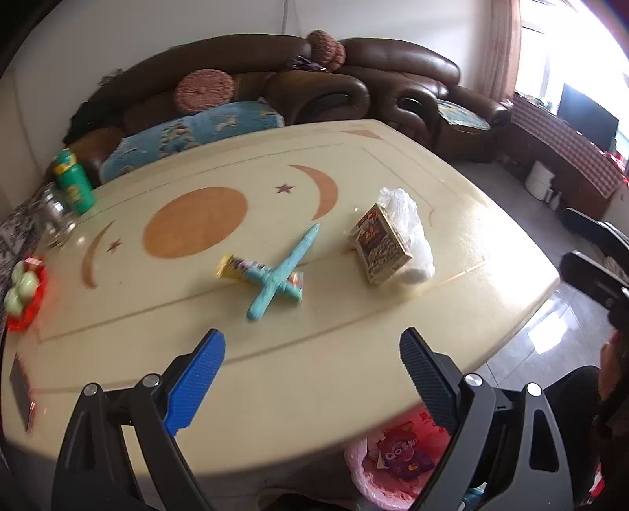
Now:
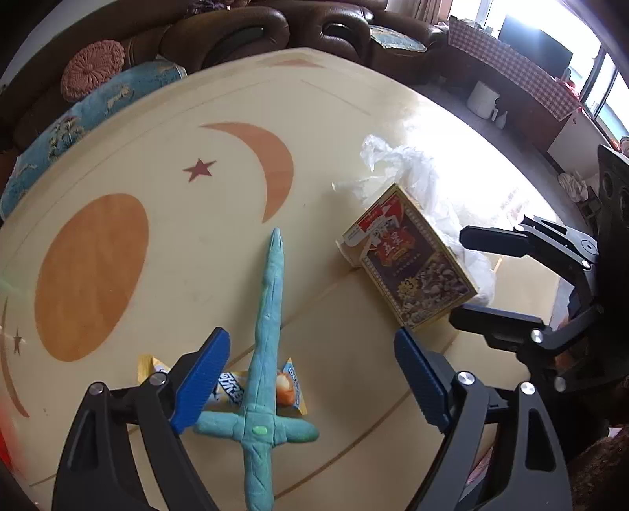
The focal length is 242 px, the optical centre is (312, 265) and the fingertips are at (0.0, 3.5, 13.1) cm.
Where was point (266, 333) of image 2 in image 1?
[296, 252]
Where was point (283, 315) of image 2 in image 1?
[307, 254]
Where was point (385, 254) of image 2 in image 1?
[366, 238]
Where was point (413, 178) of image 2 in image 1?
[392, 205]
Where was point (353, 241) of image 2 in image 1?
[353, 233]
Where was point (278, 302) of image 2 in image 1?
[307, 246]
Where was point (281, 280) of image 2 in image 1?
[311, 240]
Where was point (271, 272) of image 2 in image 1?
[307, 236]
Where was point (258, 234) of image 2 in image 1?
[307, 224]
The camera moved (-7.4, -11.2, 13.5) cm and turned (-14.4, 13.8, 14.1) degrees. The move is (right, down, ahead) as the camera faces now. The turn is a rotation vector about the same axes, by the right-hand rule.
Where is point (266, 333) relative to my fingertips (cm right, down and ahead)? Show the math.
Same point in image 1: (296, 252)
Lens distortion: small
Corrected for the turn = (296, 252) rotated by (14.4, -13.8, -14.1) degrees = (222, 199)
Parallax in y = 199 − 333 = -134 px
Pixels from centre = 199 − 265 = -66 px
Depth = (focal length × move down − pixels from centre × move ahead) ÷ parallax = (242 × (-11.2) − (-66) × 13.5) ÷ (-134) = (-2710.4 − (-891)) ÷ (-134) = -1819.4 ÷ (-134) = 13.6 cm
Right of the camera ≈ -2.7 cm
Down from the camera ≈ 4.0 cm
From the fingertips = (right, down, depth) − fingertips = (-2.7, 4.0, 13.6) − (0.0, 3.5, 13.1) = (-2.7, 0.5, 0.5) cm
Would the fingertips close on that exact spot? maybe
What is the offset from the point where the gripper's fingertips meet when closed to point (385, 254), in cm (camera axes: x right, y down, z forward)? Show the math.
Same point in image 1: (366, 238)
Lens distortion: small
Corrected for the turn = (366, 238) rotated by (14.4, -13.8, -14.1) degrees = (292, 169)
Parallax in x = 292 − 385 = -93 px
Pixels from centre = 292 − 312 = -20 px
Depth = (focal length × move right − pixels from centre × move ahead) ÷ parallax = (242 × (-7.4) − (-20) × 13.5) ÷ (-93) = (-1790.8 − (-270)) ÷ (-93) = -1520.8 ÷ (-93) = 16.4 cm
Right of the camera ≈ 5.1 cm
Down from the camera ≈ -0.7 cm
From the fingertips = (right, down, depth) − fingertips = (5.1, -0.7, 16.4) − (0.0, 3.5, 13.1) = (5.1, -4.2, 3.3) cm
Would the fingertips close on that exact spot? no
